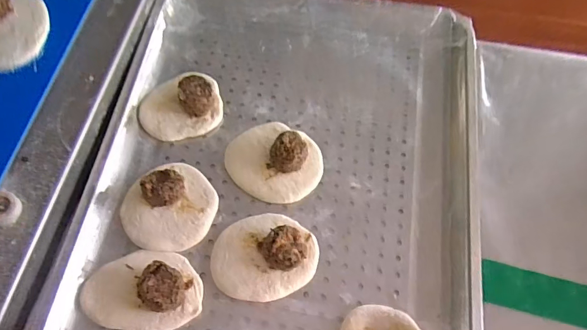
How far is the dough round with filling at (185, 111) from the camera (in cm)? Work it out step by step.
Endpoints: (137, 108), (223, 108)
Actual span ≈ 9.6 cm
Span in the image = 223 − 137 = 86 px
Focal length ≈ 430 px
Distance = focal length × actual span / span in the image = 430 × 9.6 / 86 = 48.0 cm
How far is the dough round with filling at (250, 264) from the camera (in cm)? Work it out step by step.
Endpoints: (210, 258), (319, 258)
Actual span ≈ 10.4 cm
Span in the image = 319 − 210 = 109 px
Distance = focal length × actual span / span in the image = 430 × 10.4 / 109 = 41.0 cm
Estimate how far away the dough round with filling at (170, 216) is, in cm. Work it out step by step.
Endpoints: (120, 207), (218, 207)
Actual span ≈ 9.9 cm
Span in the image = 218 − 120 = 98 px
Distance = focal length × actual span / span in the image = 430 × 9.9 / 98 = 43.4 cm
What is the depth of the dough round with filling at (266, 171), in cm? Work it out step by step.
Endpoints: (223, 162), (323, 162)
Actual span ≈ 10.6 cm
Span in the image = 323 − 223 = 100 px
Distance = focal length × actual span / span in the image = 430 × 10.6 / 100 = 45.6 cm
